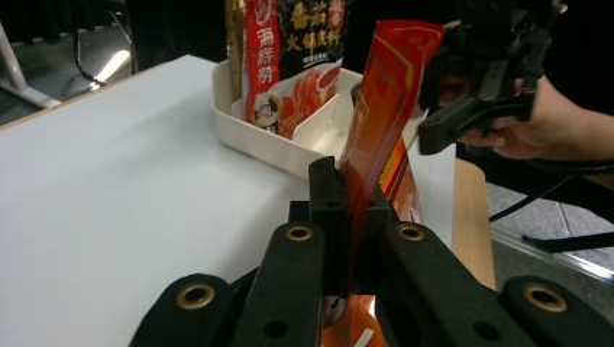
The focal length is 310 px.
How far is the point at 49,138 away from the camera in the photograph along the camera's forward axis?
0.35m

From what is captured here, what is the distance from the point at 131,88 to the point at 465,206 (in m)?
0.50

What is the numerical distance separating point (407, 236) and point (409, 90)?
1.31 inches

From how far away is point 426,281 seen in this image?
0.06 metres

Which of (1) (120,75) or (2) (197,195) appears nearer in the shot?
(2) (197,195)

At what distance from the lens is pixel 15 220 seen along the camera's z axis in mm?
265

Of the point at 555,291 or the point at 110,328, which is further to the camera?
the point at 110,328

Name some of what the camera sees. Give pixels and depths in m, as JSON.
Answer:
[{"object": "tray", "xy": [254, 148], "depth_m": 0.368}, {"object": "bag", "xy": [384, 94], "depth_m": 0.074}]

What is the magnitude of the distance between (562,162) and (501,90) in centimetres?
16.8

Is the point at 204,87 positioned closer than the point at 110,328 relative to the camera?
No

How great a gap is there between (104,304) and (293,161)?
21.2 centimetres

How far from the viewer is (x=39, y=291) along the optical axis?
22.5 centimetres

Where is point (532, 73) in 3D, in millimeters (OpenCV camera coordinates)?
(144, -64, 197)

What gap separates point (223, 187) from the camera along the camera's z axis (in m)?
0.34

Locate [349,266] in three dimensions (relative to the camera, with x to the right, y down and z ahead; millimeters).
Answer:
(11, 24, 79)

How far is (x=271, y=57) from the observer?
0.33 m

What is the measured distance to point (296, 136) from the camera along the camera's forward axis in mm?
346

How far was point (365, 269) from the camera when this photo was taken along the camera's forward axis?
8.0 centimetres
